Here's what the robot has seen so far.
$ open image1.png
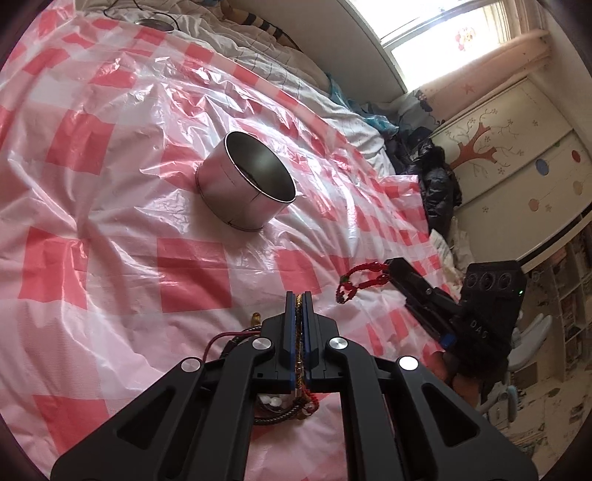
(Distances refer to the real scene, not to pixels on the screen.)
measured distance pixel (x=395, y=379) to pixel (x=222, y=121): 0.333 m
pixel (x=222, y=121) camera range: 0.278 m
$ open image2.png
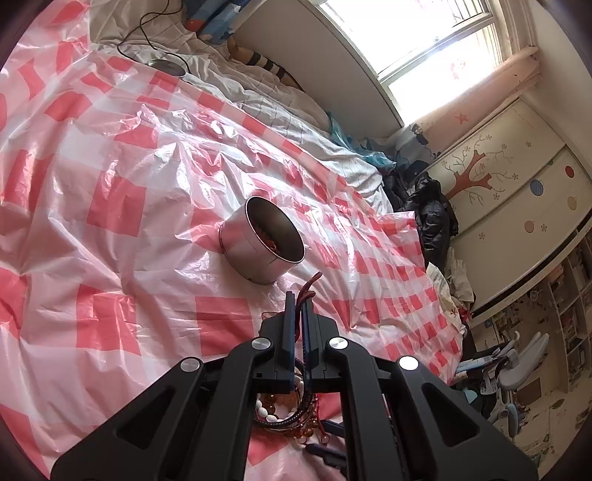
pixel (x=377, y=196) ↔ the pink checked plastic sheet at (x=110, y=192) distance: 1.020 m
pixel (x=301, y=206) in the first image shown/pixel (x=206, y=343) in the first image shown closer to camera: Pixel (x=206, y=343) in the first image shown
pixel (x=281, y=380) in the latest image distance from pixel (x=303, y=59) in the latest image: 1.156 m
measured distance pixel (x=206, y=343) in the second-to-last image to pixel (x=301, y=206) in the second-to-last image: 0.223 m
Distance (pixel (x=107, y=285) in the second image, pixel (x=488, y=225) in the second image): 1.955 m
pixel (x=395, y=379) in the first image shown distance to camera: 0.063 m
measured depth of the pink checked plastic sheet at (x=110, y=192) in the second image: 0.156 m
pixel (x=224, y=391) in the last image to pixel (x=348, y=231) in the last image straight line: 0.550 m
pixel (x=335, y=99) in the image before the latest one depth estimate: 0.859 m
